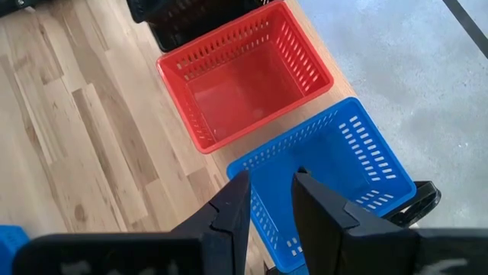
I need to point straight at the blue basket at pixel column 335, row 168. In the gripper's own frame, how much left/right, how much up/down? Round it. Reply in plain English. It's 4 inches to the right and 3 inches down in the gripper's frame.
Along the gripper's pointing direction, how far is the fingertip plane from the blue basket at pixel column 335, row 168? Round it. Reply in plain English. About 7 inches along the axis.
